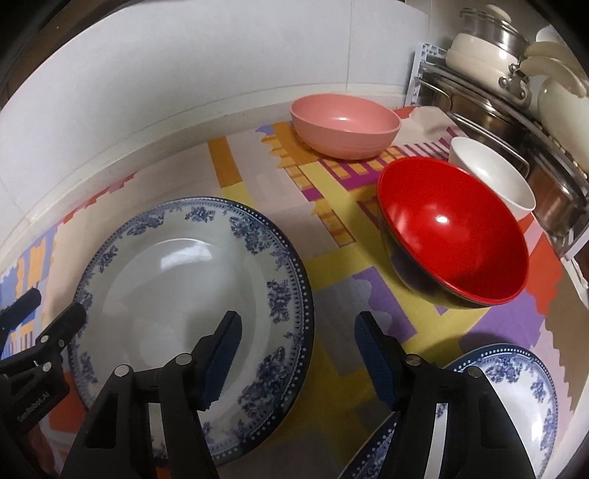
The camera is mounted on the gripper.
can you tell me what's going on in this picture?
black gripper fingers reach over a colourful patterned surface with blue-and-white plates and several bowls, with pots on a rack at the back right.

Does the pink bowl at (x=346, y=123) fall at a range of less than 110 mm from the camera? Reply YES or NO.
NO

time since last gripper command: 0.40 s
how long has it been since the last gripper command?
0.40 s

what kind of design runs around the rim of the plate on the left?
blue floral pattern

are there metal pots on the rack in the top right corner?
yes, there are some metal pots on the rack.

